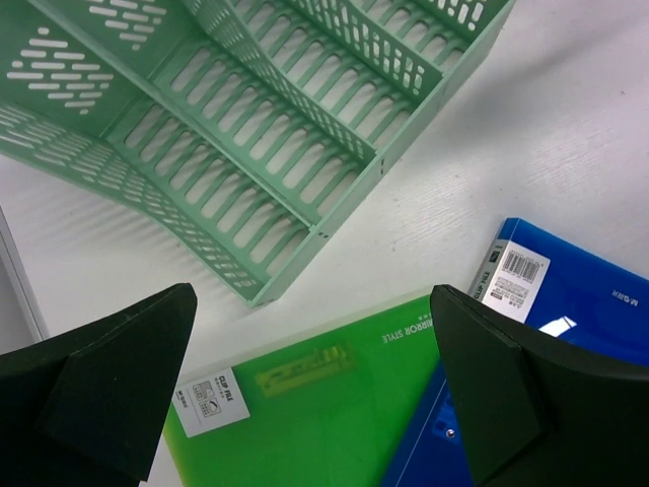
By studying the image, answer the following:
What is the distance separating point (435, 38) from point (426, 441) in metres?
0.385

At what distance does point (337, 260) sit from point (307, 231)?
4.1 centimetres

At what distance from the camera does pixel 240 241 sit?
0.406 m

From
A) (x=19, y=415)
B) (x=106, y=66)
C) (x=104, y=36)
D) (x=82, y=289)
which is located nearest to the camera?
(x=19, y=415)

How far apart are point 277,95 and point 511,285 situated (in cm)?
29.1

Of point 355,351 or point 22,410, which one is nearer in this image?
point 22,410

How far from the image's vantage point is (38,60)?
0.311 m

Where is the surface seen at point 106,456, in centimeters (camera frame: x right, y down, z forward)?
(-5.1, 4.8, 9.1)

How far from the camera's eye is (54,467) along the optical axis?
76 millimetres

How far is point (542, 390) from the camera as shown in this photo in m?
0.074

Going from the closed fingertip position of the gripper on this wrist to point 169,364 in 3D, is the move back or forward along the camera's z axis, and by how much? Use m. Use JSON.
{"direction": "back", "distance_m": 0.023}

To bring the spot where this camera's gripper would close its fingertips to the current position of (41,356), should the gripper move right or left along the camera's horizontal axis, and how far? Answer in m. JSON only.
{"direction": "left", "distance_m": 0.052}

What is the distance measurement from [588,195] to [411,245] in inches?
6.74

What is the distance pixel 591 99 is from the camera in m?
0.372

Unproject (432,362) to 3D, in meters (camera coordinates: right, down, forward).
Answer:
(0.098, 0.107, 0.370)

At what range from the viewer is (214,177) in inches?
16.22

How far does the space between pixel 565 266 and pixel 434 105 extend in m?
0.185

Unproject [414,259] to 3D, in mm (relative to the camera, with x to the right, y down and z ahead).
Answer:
(84, 10, 385)

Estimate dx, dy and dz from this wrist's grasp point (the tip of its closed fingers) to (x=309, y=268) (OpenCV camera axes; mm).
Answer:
(-12, 4, 249)

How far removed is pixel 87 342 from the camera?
88 millimetres

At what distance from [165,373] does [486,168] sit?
348 mm

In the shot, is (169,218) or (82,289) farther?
(82,289)

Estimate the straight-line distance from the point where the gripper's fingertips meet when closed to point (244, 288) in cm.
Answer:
20.4

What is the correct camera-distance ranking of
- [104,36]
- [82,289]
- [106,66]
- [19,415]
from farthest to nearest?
[82,289], [106,66], [104,36], [19,415]

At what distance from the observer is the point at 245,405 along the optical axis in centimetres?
38.7

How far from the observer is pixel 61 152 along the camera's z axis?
28.8 cm

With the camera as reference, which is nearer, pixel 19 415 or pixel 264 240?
pixel 19 415
